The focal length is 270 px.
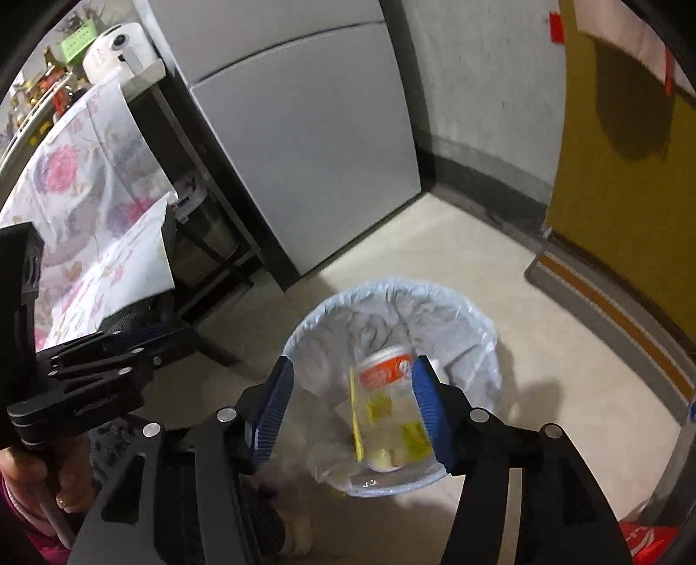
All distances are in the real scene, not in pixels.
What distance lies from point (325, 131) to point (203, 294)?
0.620 m

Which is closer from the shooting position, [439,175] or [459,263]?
[459,263]

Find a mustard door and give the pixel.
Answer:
(622, 196)

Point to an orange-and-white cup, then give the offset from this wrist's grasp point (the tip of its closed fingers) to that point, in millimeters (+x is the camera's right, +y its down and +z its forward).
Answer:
[385, 370], offset (53, 79, 276)

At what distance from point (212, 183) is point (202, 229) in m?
0.155

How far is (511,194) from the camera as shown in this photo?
2.076 ft

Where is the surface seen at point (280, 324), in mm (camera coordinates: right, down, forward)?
(-192, 77, 718)

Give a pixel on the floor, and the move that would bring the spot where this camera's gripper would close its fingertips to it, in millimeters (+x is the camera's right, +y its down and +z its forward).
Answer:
(500, 270), offset (396, -105, 499)

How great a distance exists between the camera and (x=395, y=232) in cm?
80.1

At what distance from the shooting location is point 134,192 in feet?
1.234

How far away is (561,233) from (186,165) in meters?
0.973

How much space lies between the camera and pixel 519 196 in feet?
2.005

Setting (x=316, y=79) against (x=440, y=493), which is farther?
(x=316, y=79)

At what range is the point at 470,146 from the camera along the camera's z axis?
25.09 inches

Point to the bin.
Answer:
(392, 304)

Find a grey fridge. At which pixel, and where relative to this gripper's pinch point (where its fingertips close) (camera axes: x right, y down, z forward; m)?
(305, 152), offset (-0.105, -0.362, 0.412)

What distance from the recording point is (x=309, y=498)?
16.93 inches

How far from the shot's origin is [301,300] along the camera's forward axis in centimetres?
74.8

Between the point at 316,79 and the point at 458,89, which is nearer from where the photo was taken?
the point at 316,79

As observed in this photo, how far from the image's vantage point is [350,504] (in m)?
0.412

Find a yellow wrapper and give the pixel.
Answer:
(392, 417)

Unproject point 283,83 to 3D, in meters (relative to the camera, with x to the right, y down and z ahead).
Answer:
(-0.137, -0.433, 0.406)

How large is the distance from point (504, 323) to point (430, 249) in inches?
11.72
